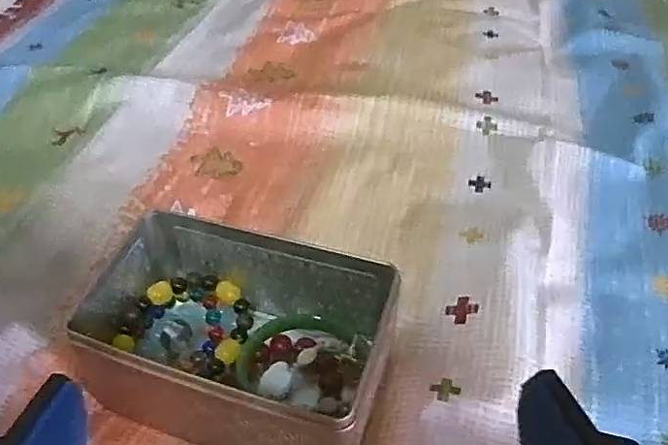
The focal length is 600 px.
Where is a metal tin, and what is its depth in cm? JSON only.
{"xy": [289, 277], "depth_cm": 31.4}
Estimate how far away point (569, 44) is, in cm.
55.0
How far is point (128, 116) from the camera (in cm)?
47.4
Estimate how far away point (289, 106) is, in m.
0.47
